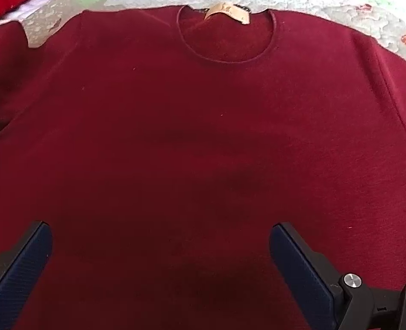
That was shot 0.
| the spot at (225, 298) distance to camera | 12.0 centimeters |
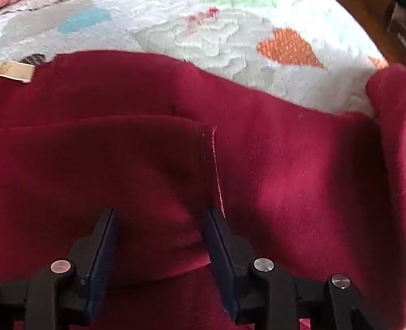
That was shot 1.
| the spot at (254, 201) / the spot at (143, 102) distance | 9.1 centimeters |
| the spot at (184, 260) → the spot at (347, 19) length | 34.8 centimeters |
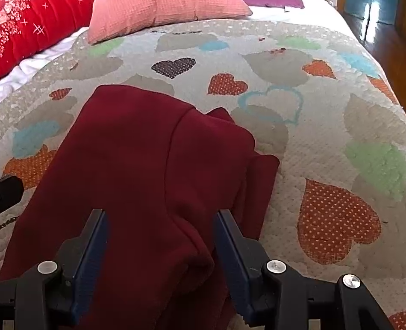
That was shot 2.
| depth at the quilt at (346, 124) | 32.1 centimeters |
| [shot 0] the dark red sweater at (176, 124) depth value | 17.8 centimeters |
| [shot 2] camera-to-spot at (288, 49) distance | 45.1 centimeters |
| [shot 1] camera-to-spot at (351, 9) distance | 165.8 centimeters |
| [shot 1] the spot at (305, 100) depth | 17.9 centimeters |
